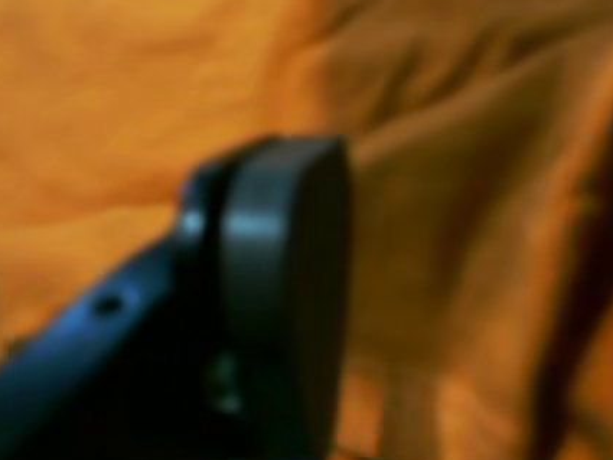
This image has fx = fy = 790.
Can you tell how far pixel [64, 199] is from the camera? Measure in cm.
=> 26.9
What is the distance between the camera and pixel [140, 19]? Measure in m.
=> 0.267
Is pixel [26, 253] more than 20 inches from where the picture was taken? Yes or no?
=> no
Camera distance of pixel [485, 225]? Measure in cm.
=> 15.2
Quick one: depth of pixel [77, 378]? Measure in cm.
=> 7.6
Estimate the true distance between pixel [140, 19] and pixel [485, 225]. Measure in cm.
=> 15.8
